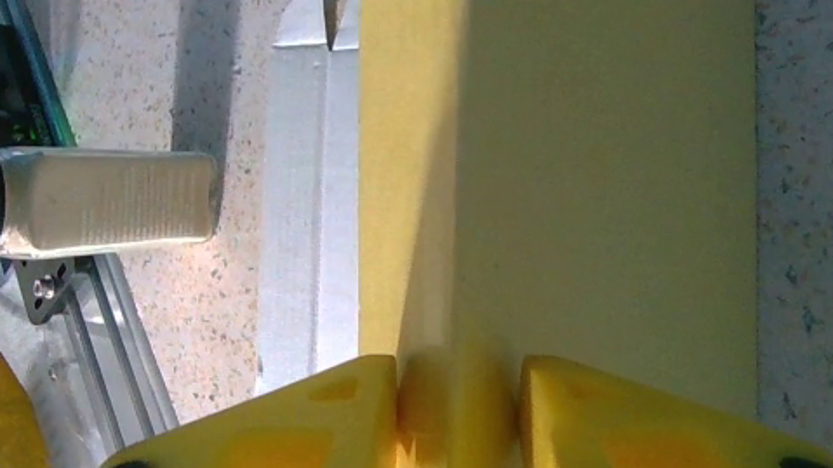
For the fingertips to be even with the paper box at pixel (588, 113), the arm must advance 3.0cm.
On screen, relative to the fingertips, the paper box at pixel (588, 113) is higher.
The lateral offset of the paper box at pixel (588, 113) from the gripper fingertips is 2.0cm right.
